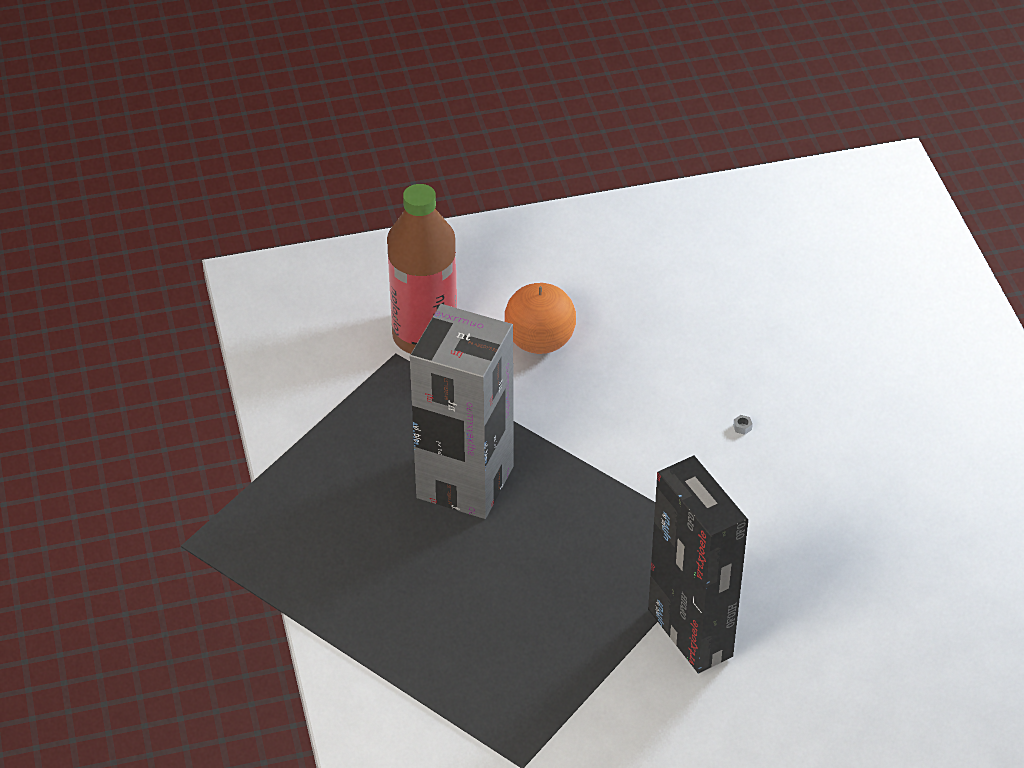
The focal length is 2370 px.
Estimate the camera's range to the box at (696, 563). No need to be exact. Don't use digits.
One hundred ninety-six centimetres.

What's the range from the camera to the bottle at (419, 266)? No need to be exact. Don't use digits.
Two hundred twenty-two centimetres.

Range to the point at (372, 179)? No need to be exact. Don't use digits.
Three hundred fifty-nine centimetres.

